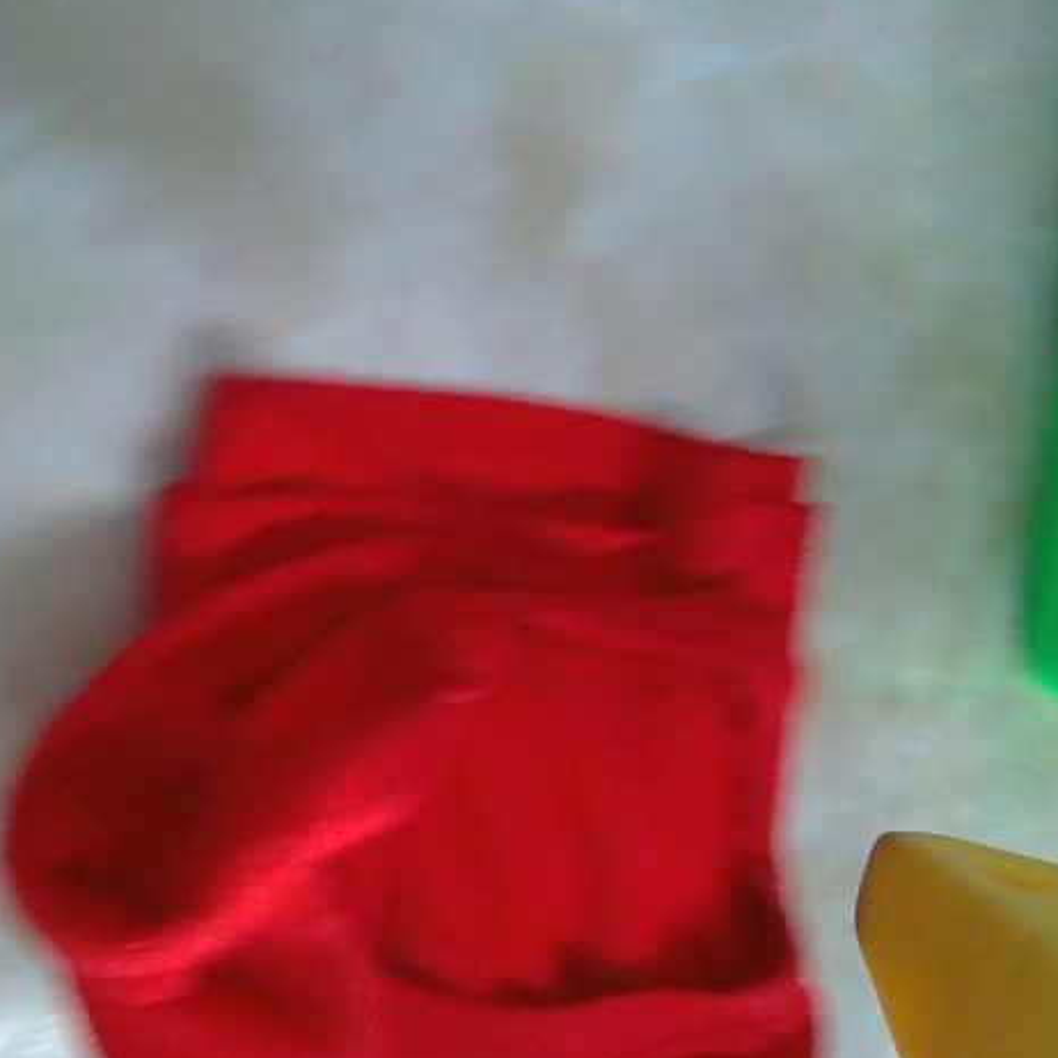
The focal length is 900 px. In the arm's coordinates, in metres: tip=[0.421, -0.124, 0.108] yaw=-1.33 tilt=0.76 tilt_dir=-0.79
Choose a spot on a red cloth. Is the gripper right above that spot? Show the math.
Red cloth: pixel (466, 839)
Going straight down, the gripper lands at: (167, 737)
Gap right in the image: about 0.080 m
Gap up in the image: about -0.043 m
Image right, in the arm's axes = (cos(yaw), sin(yaw)) = (cos(-1.33), sin(-1.33)) = (0.238, -0.971)
Image up, in the arm's axes = (-sin(yaw), cos(yaw)) = (0.971, 0.238)
Move = gap right * image right + gap up * image up = 0.080 * (0.238, -0.971) + (-0.043) * (0.971, 0.238) = (-0.023, -0.088) m
Target = tip + move = (0.421, -0.124) + (-0.023, -0.088) = (0.398, -0.212) m
Length of the move = sqrt((-0.023)^2 + (-0.088)^2) = 0.091 m
Lined up (within 0.02 m)? 0.091 >= 0.02, so no
